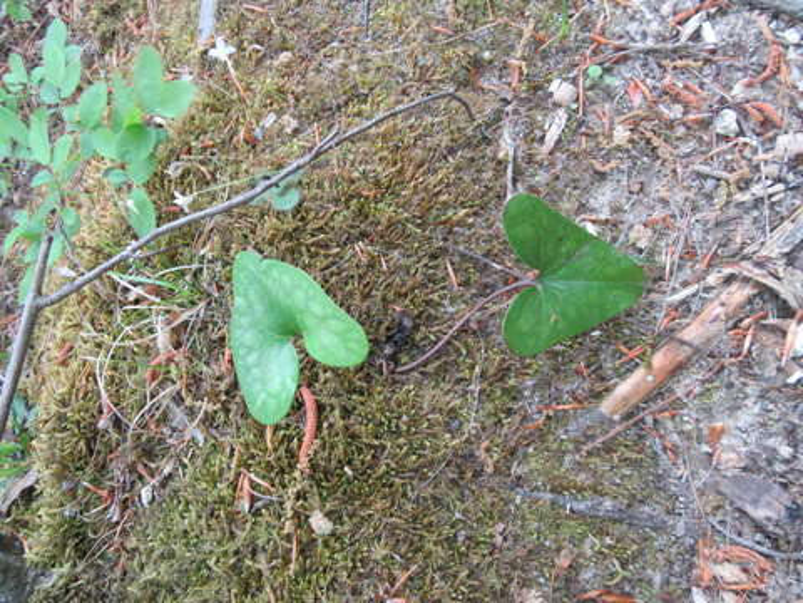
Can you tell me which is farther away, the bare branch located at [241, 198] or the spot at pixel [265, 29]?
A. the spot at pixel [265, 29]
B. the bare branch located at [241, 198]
A. the spot at pixel [265, 29]
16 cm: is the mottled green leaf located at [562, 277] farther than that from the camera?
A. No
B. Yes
B. Yes
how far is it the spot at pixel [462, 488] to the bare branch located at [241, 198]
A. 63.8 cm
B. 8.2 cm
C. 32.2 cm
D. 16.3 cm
D. 16.3 cm
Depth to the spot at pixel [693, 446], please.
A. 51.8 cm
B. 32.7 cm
B. 32.7 cm
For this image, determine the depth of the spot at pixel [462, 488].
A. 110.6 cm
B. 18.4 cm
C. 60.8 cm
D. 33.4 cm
D. 33.4 cm
